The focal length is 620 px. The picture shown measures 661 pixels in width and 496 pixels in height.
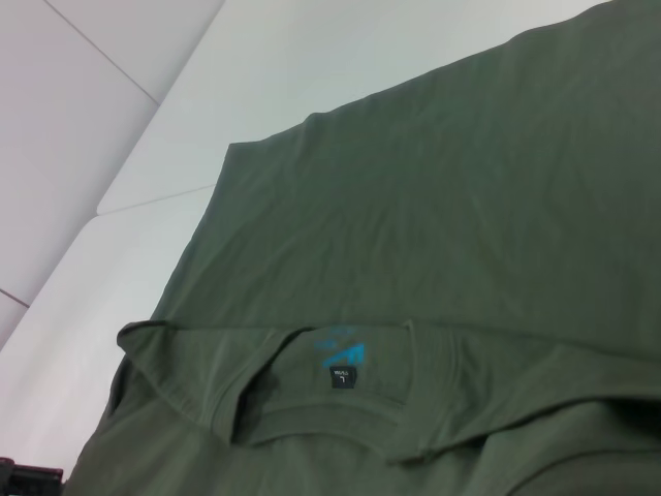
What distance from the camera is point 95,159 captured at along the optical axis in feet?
3.217

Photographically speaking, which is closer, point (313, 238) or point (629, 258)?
point (629, 258)

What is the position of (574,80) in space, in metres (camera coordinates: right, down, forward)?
(0.159, -0.115, 0.422)

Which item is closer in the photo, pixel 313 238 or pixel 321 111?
pixel 313 238

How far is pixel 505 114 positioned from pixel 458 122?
0.137 ft

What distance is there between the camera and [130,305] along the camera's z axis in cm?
66.8

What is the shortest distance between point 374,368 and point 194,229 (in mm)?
359

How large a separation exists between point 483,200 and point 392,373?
0.419ft

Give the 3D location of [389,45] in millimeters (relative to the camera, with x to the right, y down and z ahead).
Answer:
(53, -207, 632)

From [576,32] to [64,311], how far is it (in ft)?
2.130

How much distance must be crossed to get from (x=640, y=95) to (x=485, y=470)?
0.783 feet

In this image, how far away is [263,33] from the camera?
912mm

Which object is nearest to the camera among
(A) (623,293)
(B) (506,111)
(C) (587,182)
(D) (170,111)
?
(A) (623,293)

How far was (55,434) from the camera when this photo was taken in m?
0.605

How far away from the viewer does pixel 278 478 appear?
37.9 cm

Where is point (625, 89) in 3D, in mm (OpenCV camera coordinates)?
(177, -99, 387)

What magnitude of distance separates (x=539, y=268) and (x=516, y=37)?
231 mm

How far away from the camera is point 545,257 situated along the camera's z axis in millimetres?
349

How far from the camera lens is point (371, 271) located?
1.441ft

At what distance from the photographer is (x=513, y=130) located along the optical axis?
43.1cm

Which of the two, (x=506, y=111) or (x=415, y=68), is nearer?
(x=506, y=111)

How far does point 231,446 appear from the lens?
425 mm

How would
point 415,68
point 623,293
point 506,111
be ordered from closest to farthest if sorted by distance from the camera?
point 623,293 < point 506,111 < point 415,68
